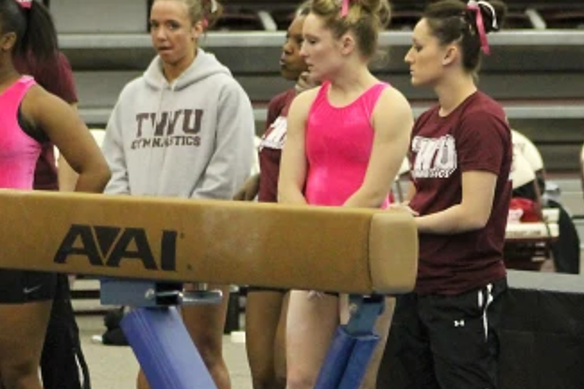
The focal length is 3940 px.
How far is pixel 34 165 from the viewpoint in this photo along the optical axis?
10772 mm

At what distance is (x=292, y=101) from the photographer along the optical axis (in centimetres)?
1073

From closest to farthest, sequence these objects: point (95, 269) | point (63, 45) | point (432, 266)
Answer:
point (95, 269), point (432, 266), point (63, 45)

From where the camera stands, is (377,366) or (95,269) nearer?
(95,269)

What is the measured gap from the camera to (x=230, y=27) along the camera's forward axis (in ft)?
81.9

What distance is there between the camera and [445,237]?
32.7 ft

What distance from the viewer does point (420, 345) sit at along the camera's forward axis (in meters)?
10.2

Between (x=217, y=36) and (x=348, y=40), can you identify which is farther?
(x=217, y=36)

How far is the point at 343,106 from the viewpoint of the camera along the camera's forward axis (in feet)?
33.6

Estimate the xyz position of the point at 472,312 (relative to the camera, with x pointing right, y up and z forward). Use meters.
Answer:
(0.45, -0.30, 9.91)

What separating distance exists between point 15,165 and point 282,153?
31.8 inches

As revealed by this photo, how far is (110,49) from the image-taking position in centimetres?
2493

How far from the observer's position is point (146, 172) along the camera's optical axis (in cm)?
1181

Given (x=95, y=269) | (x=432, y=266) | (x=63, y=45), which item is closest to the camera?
(x=95, y=269)

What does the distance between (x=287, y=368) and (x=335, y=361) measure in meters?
4.76

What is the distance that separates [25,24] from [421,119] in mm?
1127

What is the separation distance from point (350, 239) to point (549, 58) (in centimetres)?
2099

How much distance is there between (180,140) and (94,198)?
5.38 meters

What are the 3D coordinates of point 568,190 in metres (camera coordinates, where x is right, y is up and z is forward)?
(1.75, 0.02, 24.99)

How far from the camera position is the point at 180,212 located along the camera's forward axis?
599cm

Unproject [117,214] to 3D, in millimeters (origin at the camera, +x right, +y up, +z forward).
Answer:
(-274, -31, 6176)

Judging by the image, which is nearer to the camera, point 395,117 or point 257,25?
point 395,117

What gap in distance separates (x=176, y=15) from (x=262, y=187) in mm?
564
